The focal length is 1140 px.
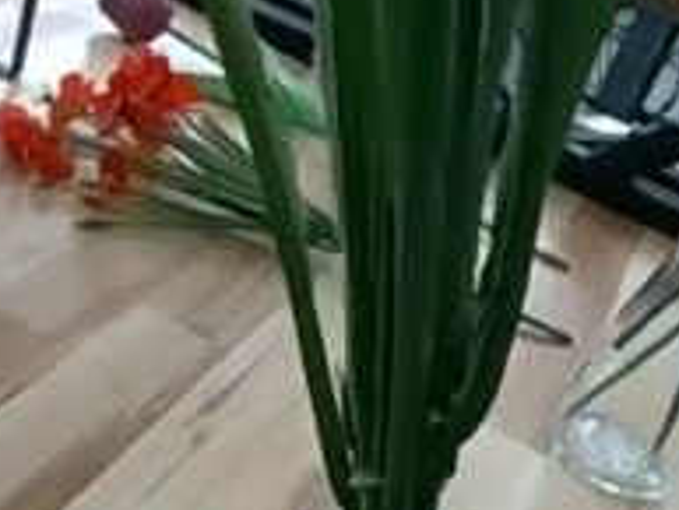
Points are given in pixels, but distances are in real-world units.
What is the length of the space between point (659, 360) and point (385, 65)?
15.67 inches

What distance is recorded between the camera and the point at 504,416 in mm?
488

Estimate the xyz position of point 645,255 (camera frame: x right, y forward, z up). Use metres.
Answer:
(0.182, 0.696, -0.002)

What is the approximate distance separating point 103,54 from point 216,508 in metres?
0.38

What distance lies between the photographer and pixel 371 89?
88mm

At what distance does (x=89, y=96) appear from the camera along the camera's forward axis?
0.57 meters

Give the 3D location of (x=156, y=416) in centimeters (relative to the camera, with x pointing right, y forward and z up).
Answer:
(-6.7, 40.8, -5.9)

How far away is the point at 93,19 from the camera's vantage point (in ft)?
2.37

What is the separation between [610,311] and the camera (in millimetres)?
615

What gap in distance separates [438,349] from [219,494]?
0.30 m

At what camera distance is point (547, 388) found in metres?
0.52

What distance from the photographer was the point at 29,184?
519 mm

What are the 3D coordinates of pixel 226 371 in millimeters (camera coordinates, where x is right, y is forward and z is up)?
(-45, 447, -46)

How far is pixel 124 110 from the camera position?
539 millimetres

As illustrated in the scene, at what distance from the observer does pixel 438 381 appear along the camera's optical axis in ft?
0.31
